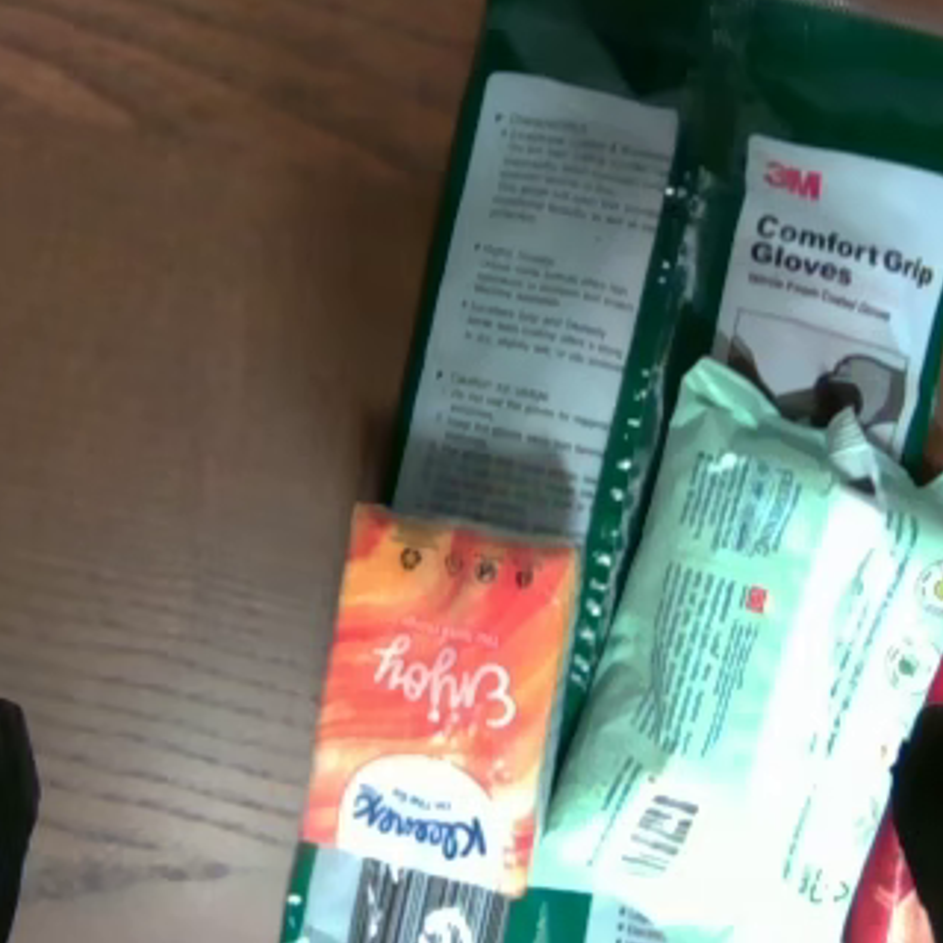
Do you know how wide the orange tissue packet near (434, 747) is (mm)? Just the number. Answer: 50
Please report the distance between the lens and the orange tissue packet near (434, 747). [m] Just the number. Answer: 0.201
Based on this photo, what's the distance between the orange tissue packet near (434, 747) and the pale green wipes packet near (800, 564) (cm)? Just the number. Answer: 9.0
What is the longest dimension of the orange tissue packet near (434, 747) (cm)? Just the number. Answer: 7.3
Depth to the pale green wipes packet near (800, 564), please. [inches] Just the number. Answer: 8.4
